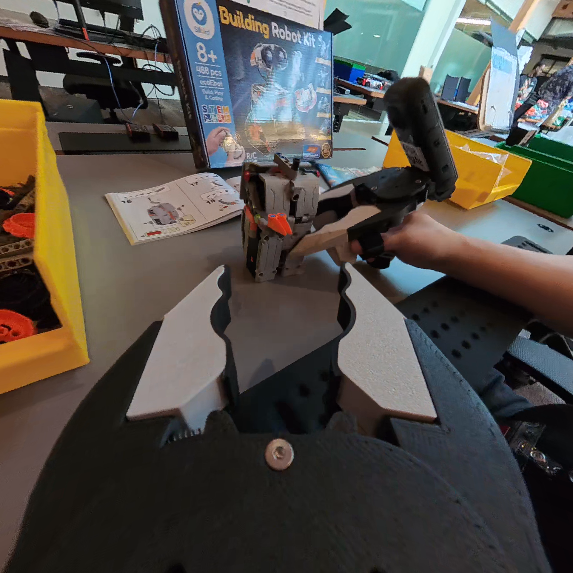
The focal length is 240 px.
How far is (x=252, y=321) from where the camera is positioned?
0.773 ft

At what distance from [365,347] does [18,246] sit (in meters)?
0.299

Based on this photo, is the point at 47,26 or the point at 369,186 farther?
the point at 47,26

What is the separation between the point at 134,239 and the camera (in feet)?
0.924

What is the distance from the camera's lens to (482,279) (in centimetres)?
28.5

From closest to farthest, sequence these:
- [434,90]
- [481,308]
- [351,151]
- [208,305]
[208,305], [481,308], [351,151], [434,90]

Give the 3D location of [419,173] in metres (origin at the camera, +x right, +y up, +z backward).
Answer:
(0.141, 0.120, -0.256)

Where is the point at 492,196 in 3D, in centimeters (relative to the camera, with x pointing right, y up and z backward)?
(47.4, 20.6, -55.2)

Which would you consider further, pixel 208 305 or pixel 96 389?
pixel 208 305

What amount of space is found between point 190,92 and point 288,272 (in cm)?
32.7

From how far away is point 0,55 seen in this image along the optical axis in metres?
2.451

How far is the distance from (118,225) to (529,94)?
5639 millimetres

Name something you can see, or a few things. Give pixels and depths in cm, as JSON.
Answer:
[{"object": "grey brick-built model", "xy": [278, 216], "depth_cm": 20.8}, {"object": "grey table", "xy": [139, 295], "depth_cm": 23.3}, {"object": "blue kit box", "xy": [260, 90], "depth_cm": 42.7}, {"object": "open instruction booklet", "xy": [173, 206], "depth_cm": 34.1}]

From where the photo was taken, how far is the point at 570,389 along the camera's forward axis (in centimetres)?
36.8

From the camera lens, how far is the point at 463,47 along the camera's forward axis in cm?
488.4

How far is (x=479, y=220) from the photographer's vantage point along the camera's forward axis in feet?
1.758

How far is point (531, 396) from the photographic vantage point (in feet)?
2.784

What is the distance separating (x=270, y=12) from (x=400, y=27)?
6.261m
